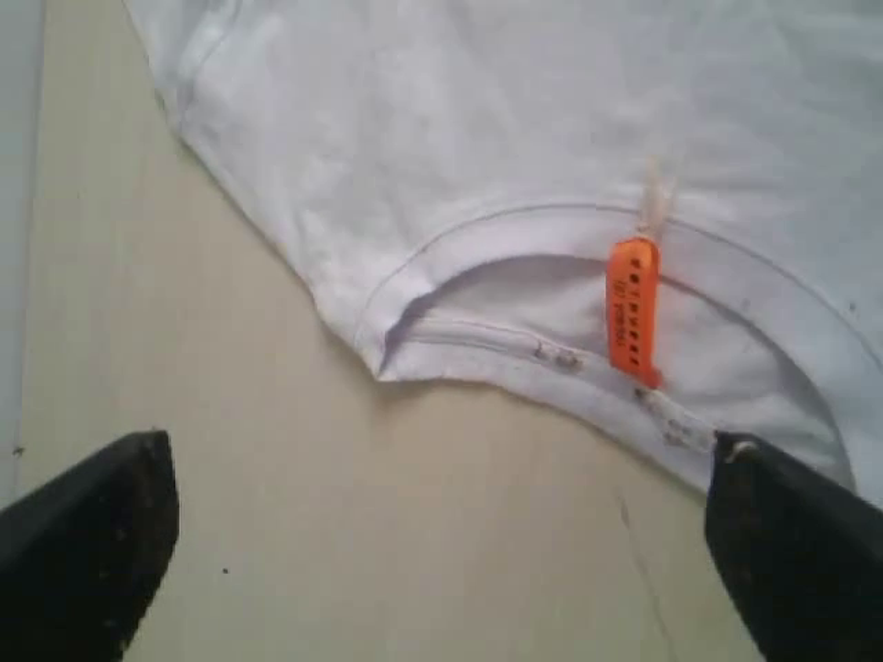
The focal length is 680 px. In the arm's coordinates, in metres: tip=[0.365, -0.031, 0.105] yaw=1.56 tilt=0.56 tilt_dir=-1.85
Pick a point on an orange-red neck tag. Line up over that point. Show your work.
Orange-red neck tag: pixel (633, 311)
Going straight down, the gripper lands at: (634, 332)
Gap right in the picture ≈ 0.000 m
Gap up in the picture ≈ 0.007 m
Picture right, in the arm's axes = (cos(yaw), sin(yaw)) = (cos(1.56), sin(1.56)) = (0.011, 1.000)
Picture up, in the arm's axes = (-sin(yaw), cos(yaw)) = (-1.000, 0.011)
Move = gap right * picture right + gap up * picture up = 0.000 * (0.011, 1.000) + 0.007 * (-1.000, 0.011) = (-0.007, 0.000) m
Target = tip + move = (0.365, -0.031) + (-0.007, 0.000) = (0.358, -0.031) m
Length of the move = sqrt((-0.007)^2 + 0.000^2) = 0.007 m
Lined up already (within 0.02 m)? 0.007 < 0.02, so yes
